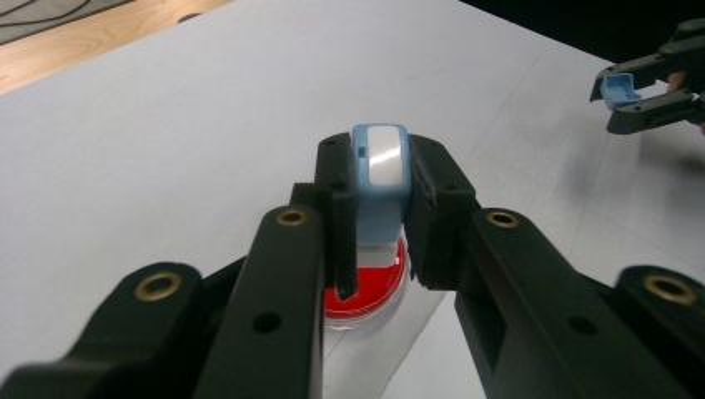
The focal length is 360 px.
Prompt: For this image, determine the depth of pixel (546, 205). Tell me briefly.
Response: Roughly 26.4 cm.

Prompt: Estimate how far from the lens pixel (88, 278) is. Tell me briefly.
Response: I'd say 18.8 cm.

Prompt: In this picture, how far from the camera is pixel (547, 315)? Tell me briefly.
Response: Roughly 5.4 cm from the viewpoint.

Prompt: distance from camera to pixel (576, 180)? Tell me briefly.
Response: Depth: 28.5 cm.

